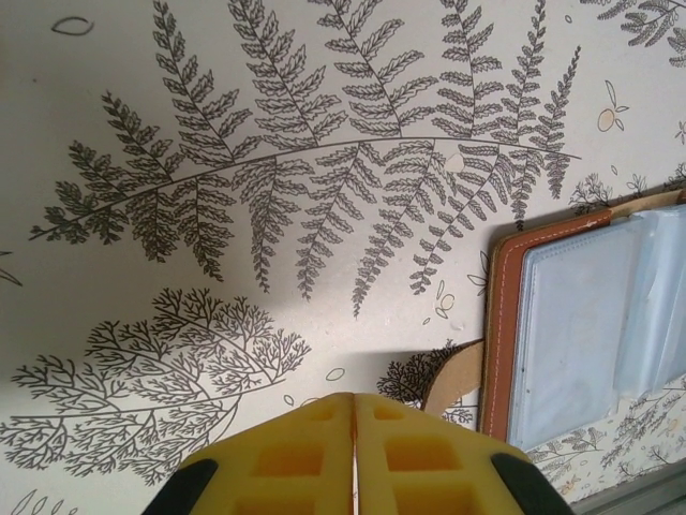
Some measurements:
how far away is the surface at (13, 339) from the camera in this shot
9.1 cm
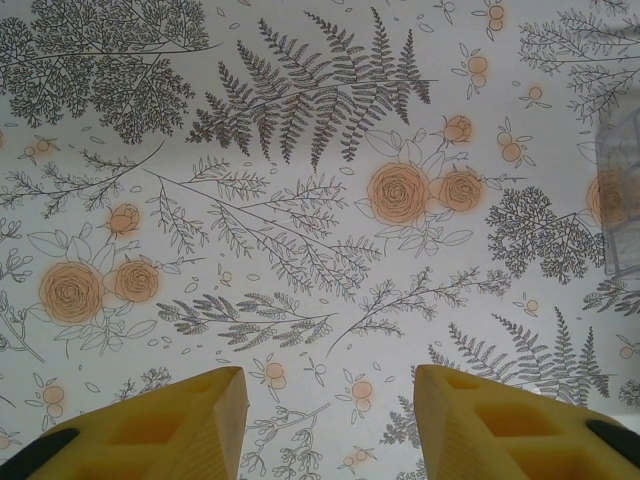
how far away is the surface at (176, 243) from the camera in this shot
24.6 cm
